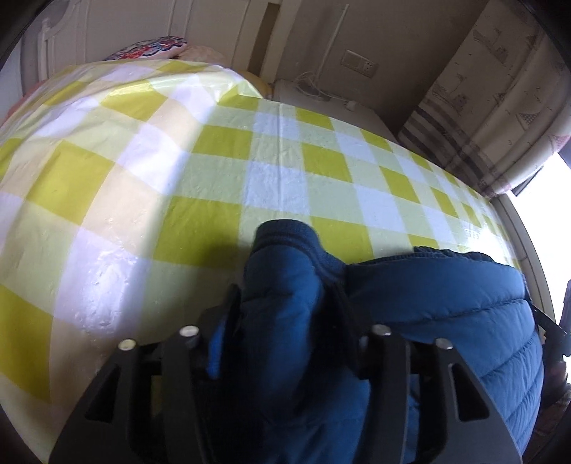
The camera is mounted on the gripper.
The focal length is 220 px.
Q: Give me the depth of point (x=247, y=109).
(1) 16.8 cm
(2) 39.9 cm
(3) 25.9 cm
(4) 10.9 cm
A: 3
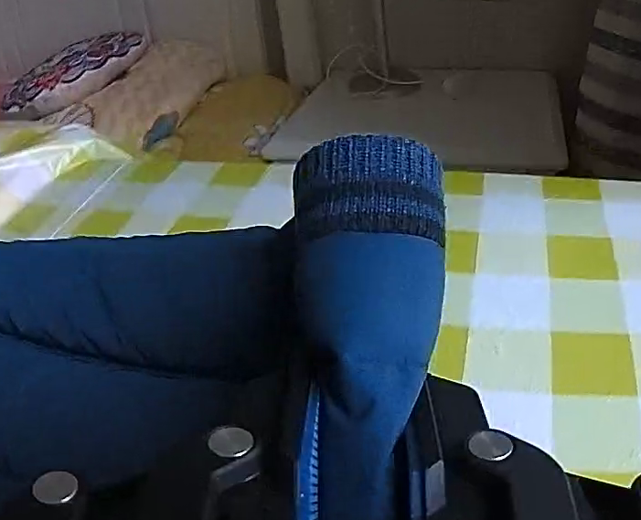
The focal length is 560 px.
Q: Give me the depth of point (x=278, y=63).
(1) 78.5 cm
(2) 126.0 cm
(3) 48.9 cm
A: 2
